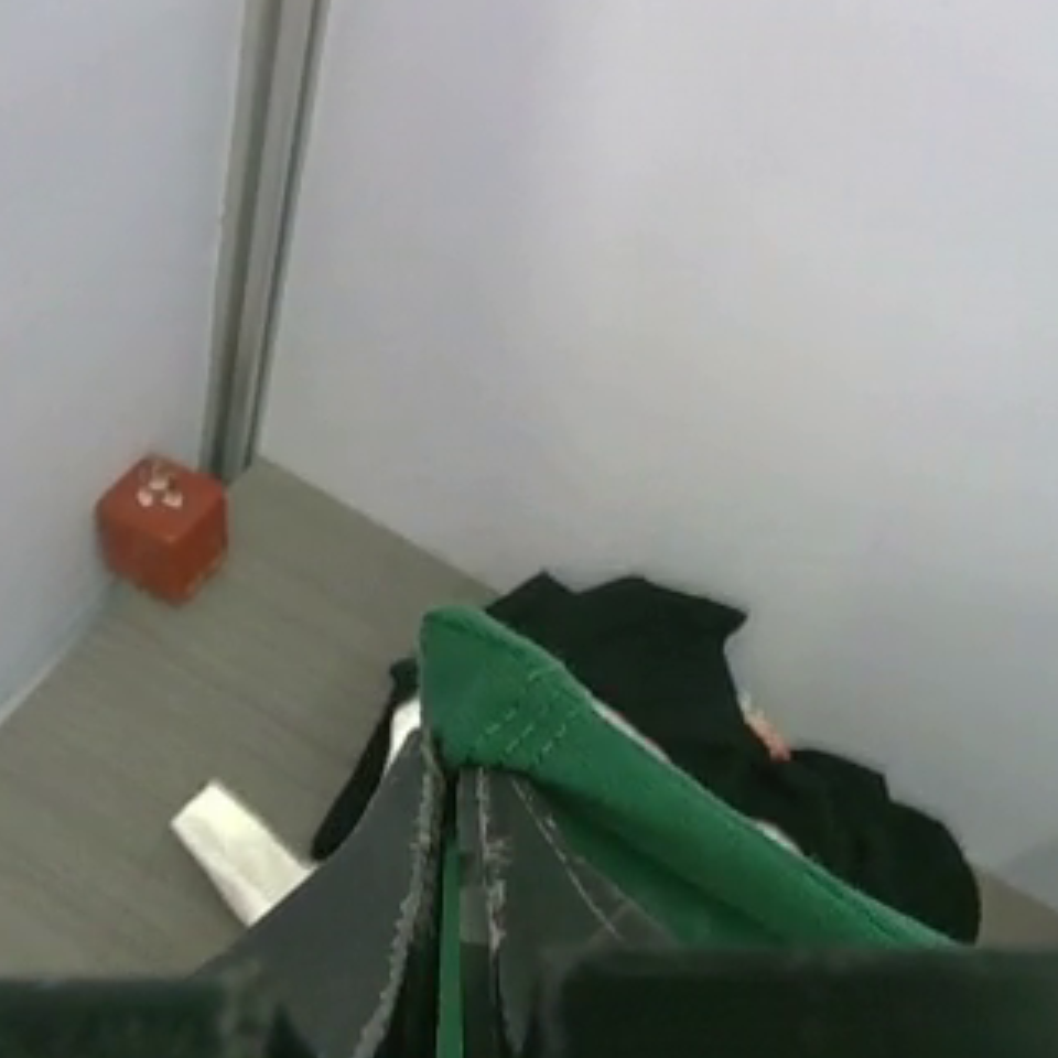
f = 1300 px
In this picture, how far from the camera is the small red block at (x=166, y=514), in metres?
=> 0.738 m
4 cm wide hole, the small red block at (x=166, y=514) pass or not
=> No
